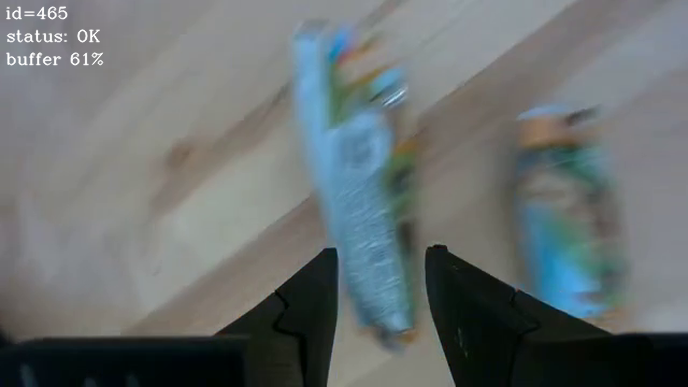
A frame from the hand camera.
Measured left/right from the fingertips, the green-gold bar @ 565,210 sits 7.7cm right.
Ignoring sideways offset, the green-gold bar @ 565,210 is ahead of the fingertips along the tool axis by 3.2cm.
